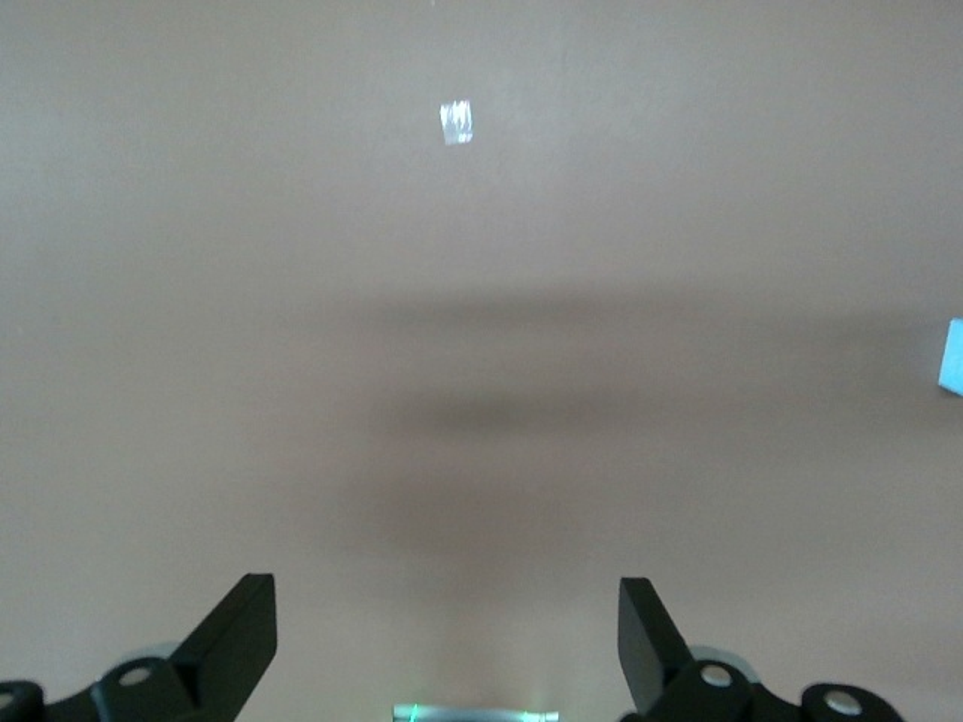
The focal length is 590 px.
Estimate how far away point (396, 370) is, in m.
0.563
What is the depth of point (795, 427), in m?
0.554
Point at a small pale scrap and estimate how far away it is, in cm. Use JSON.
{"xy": [456, 113], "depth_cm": 48.5}
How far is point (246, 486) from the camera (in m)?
0.616
